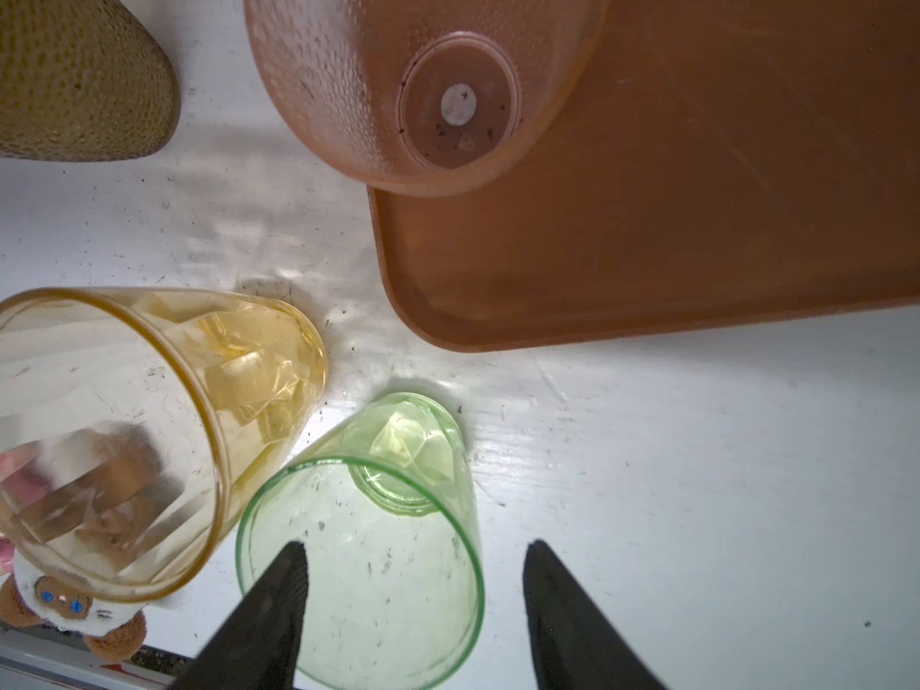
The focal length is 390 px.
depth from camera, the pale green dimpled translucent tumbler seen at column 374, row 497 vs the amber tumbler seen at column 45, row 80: farther
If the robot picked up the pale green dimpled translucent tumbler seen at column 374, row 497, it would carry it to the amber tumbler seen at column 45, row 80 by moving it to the left in the frame.
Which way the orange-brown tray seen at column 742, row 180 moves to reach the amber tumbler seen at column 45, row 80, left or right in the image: left.
